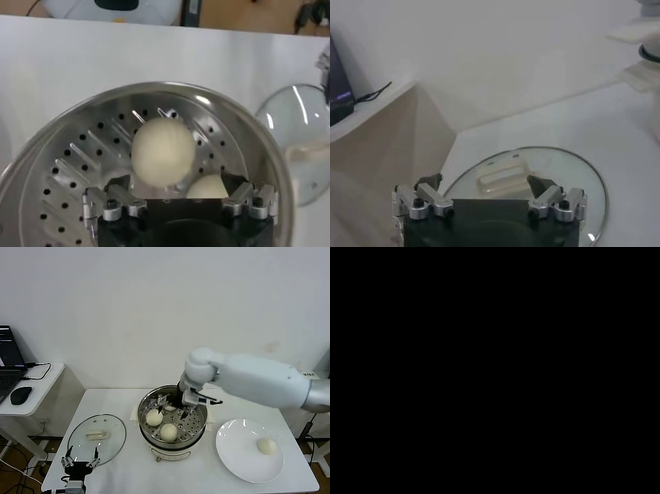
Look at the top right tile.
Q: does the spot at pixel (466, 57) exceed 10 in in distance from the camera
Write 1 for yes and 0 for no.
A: 1
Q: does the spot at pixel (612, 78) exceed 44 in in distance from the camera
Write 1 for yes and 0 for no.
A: 0
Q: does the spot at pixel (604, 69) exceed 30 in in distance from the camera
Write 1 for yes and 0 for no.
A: 0
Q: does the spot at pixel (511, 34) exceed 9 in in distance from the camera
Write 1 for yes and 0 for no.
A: 1
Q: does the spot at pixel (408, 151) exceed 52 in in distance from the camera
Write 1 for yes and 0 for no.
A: 0
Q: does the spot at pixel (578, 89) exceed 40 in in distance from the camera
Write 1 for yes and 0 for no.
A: 0
